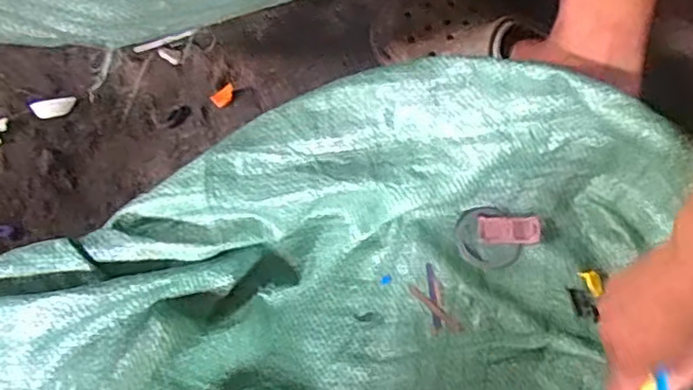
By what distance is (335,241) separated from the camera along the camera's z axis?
1.961 feet

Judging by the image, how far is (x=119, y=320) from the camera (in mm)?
528

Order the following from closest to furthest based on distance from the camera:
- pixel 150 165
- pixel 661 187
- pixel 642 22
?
pixel 642 22, pixel 661 187, pixel 150 165

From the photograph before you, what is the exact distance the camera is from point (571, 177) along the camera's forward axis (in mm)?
591

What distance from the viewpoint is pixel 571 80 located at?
19.66 inches

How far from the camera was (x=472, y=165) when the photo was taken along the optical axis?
0.562 metres

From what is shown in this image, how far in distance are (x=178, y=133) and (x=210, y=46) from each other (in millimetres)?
103

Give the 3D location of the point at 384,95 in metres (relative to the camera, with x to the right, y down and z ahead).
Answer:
(0.031, -0.081, 0.540)

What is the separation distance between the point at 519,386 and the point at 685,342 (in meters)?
0.156

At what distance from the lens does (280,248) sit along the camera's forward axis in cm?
59.1

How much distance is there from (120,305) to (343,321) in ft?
0.623

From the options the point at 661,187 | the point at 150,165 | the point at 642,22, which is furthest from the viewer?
the point at 150,165

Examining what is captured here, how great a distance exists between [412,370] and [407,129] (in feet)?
0.678

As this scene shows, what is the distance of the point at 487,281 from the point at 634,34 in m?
0.236

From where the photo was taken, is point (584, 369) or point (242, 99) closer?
point (584, 369)

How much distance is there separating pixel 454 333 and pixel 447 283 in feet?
0.144

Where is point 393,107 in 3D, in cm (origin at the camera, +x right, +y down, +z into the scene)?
(3.9, -7.2, 54.4)

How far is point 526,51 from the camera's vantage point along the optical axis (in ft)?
1.887

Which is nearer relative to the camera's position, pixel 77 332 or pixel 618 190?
pixel 77 332

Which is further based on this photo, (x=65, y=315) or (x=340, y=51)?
(x=340, y=51)

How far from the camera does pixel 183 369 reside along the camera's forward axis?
19.68 inches

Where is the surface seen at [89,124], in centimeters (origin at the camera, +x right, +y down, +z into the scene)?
(-26.9, -7.4, 68.9)

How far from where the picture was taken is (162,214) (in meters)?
0.541
